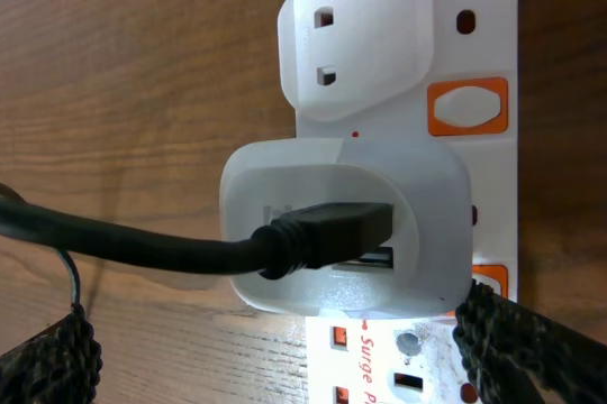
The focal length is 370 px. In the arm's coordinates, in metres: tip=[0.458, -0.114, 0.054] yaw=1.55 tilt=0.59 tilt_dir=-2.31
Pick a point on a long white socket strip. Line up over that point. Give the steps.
Long white socket strip: pixel (358, 366)
Spot straight below the gripper: (276, 322)
Offset right in the picture ≈ 0.016 m
Offset up in the picture ≈ -0.023 m
Picture right, in the arm's axes = (cos(yaw), sin(yaw)) = (cos(1.55), sin(1.55)) = (0.021, 1.000)
Picture up, in the arm's axes = (-sin(yaw), cos(yaw)) = (-1.000, 0.021)
Move = offset right × picture right + offset up × picture up = 0.016 × (0.021, 1.000) + (-0.023) × (-1.000, 0.021) = (0.023, 0.016) m
Target = tip + move = (0.458, -0.114) + (0.023, 0.016) = (0.481, -0.098) m
Length of the move = √(0.023² + 0.016²) = 0.028 m
Lined up before moving (within 0.02 m)? 0.028 ≥ 0.02, so no
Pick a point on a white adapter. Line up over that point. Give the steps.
White adapter: pixel (290, 174)
Spot straight below the gripper: (276, 322)
Offset right in the picture ≈ 0.006 m
Offset up in the picture ≈ 0.041 m
Picture right, in the arm's axes = (cos(yaw), sin(yaw)) = (cos(1.55), sin(1.55)) = (0.021, 1.000)
Picture up, in the arm's axes = (-sin(yaw), cos(yaw)) = (-1.000, 0.021)
Move = offset right × picture right + offset up × picture up = 0.006 × (0.021, 1.000) + 0.041 × (-1.000, 0.021) = (-0.041, 0.007) m
Target = tip + move = (0.458, -0.114) + (-0.041, 0.007) = (0.417, -0.107) m
Length of the move = √((-0.041)² + 0.007²) = 0.042 m
Lined up before moving (within 0.02 m)? 0.042 ≥ 0.02, so no
